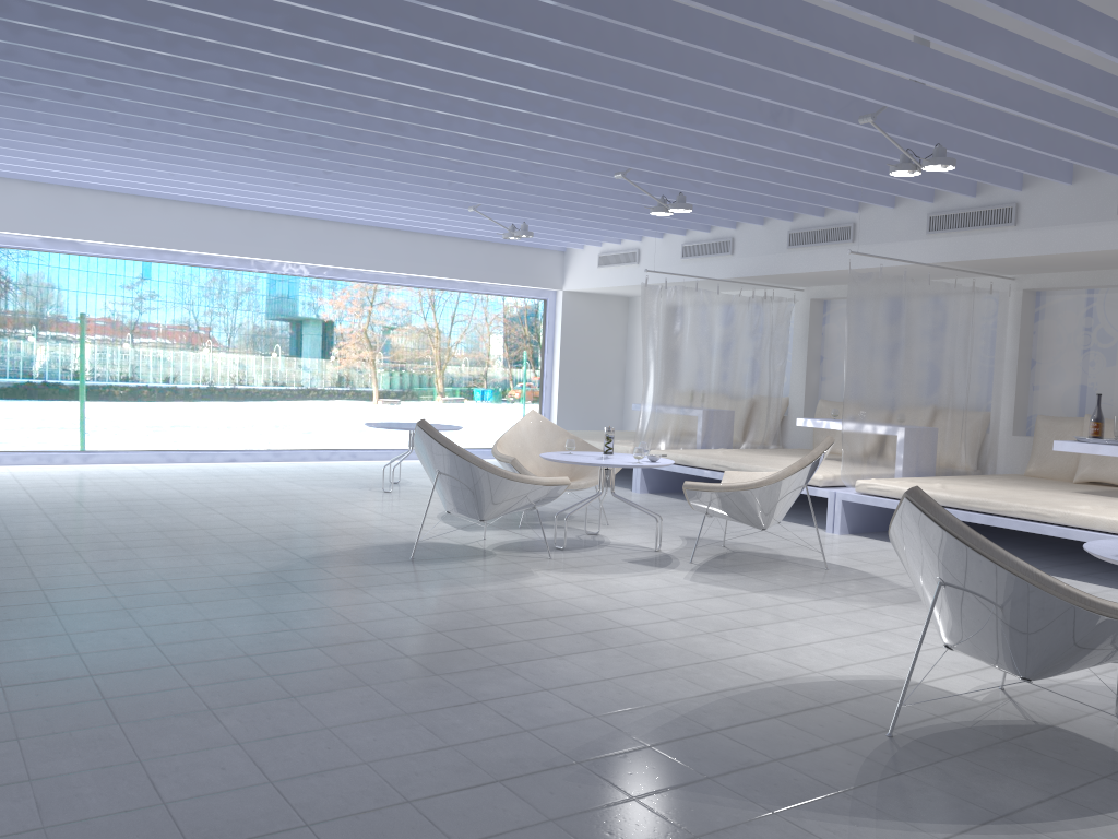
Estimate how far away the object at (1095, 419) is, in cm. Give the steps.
Opposite edges: (1098, 393), (1095, 438)
Actual size ~ 29.8 cm
Size in the image = sqrt((1098 - 1095)**2 + (438 - 393)**2) = 45 px
Focal length ~ 970 px
Distance from the camera = focal length * actual size / size in the image = 970 * 29.8 / 45 = 642.4 cm
